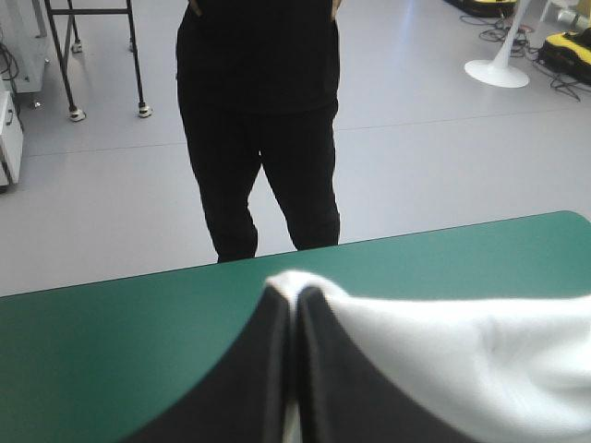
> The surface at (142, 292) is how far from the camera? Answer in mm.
Approximately 688 mm.
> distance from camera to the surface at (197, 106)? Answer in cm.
Approximately 102.6 cm.
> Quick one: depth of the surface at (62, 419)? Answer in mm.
Approximately 538 mm.
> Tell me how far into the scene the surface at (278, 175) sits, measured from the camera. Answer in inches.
Approximately 44.1 in.
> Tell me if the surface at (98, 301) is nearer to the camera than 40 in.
Yes.
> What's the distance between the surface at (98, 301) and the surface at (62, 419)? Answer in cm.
Approximately 17.1 cm.
